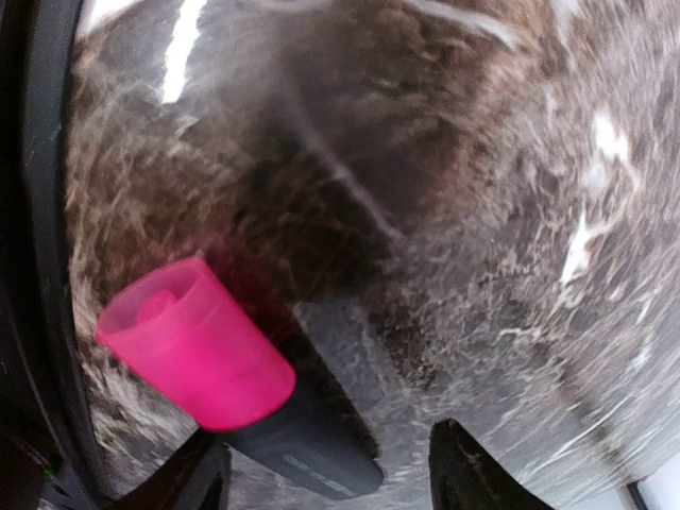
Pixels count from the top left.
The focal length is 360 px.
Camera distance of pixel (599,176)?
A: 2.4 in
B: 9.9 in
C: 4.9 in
A: 2.4 in

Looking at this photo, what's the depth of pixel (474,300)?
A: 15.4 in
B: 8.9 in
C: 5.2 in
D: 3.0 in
D: 3.0 in

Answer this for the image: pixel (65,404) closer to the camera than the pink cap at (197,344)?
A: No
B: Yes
A: No

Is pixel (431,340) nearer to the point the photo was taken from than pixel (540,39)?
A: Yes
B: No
B: No

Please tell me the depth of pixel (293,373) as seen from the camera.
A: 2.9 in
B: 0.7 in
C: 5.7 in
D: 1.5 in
A: 2.9 in

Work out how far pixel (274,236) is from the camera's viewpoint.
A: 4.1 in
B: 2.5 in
B: 2.5 in

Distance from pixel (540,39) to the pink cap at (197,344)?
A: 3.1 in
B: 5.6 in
A: 3.1 in

